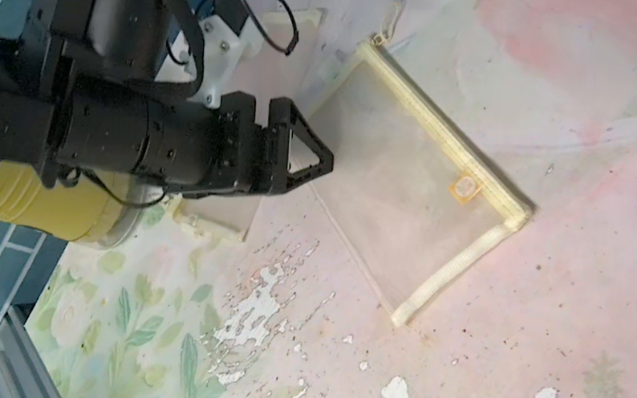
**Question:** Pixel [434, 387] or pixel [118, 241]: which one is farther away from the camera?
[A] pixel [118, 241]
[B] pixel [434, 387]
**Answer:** A

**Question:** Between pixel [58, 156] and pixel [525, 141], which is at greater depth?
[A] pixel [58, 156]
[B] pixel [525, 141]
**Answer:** B

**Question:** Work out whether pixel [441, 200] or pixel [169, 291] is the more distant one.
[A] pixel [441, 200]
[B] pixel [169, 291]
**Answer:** B

